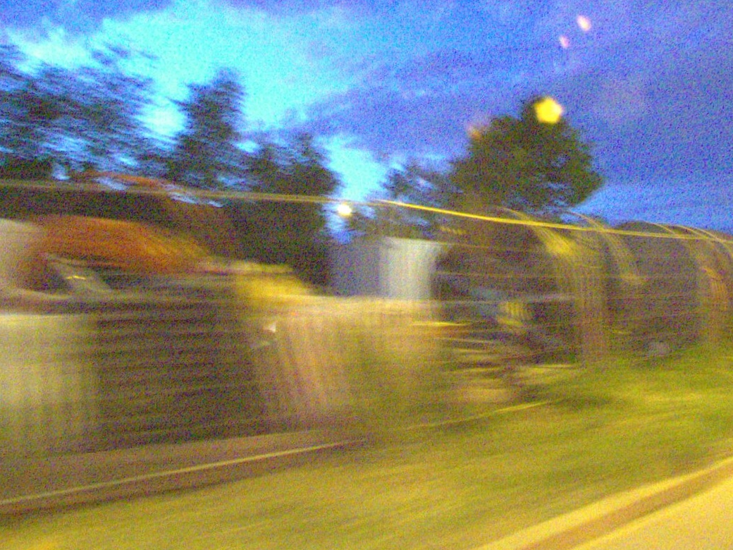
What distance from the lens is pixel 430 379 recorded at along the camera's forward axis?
677 centimetres

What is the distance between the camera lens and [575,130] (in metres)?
27.0

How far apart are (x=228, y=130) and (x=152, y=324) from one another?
1508 cm

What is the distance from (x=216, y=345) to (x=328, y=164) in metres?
17.4

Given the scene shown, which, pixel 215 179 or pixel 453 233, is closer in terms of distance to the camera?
pixel 453 233

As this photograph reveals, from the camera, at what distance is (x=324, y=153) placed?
861 inches

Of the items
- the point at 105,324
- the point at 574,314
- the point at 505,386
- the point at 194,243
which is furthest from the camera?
the point at 194,243

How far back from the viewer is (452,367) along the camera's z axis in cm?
693

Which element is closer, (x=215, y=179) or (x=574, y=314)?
(x=574, y=314)

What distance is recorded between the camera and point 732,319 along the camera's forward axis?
11.0 m

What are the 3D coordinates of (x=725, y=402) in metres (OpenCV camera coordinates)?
(3.59, 1.24, 7.33)

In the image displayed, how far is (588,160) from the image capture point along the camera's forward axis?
29.2 m

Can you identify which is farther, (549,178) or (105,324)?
(549,178)

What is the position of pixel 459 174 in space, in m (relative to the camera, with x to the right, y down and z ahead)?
(3.37, -3.56, 26.13)

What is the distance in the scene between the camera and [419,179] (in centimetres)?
2736

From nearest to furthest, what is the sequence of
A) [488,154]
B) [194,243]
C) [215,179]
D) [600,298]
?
[600,298]
[215,179]
[194,243]
[488,154]

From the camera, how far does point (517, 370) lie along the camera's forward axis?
793 centimetres

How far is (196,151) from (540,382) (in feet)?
46.7

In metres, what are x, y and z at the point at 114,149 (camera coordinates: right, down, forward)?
(-6.63, -3.17, 17.95)

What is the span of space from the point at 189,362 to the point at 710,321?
9.93 m

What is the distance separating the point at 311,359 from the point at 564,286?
483 cm

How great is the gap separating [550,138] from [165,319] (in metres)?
25.7

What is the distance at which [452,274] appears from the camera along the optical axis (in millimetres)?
10378
